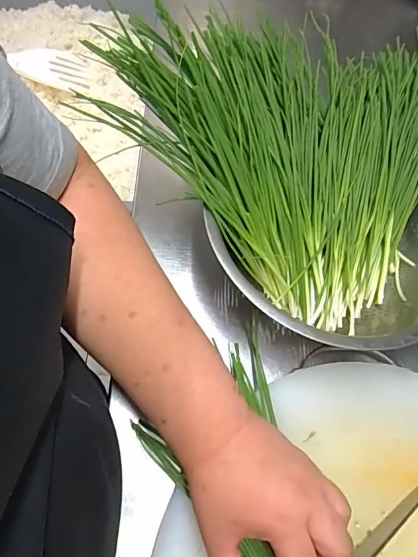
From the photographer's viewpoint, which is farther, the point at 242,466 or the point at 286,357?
the point at 286,357

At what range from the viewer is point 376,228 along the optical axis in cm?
41.1

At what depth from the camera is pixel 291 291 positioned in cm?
39.8

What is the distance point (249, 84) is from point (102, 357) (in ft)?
0.97

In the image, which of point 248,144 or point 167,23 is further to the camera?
point 248,144

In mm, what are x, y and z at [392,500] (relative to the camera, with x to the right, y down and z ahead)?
(148, 178, 342)

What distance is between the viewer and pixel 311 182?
16.14 inches

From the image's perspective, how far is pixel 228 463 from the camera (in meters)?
0.29

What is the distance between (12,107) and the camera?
0.23 meters

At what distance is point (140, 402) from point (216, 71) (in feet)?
0.99

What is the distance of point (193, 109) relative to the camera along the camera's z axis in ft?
1.16

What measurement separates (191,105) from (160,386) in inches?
9.35

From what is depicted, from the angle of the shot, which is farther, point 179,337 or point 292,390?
point 292,390

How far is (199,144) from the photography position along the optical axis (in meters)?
0.36

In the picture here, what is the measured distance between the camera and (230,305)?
0.42 meters

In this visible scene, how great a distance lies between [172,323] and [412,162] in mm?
318

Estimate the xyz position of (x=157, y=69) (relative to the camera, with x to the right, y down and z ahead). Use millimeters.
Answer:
(-43, -177, 336)

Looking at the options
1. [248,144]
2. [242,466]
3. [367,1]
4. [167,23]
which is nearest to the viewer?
[242,466]

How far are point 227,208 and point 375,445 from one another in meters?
0.24

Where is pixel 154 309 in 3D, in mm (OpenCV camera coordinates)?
(-41, 23, 307)

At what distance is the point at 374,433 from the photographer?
0.37m

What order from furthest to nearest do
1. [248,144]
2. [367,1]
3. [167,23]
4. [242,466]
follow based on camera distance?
[367,1]
[248,144]
[167,23]
[242,466]

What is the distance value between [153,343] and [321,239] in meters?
0.20
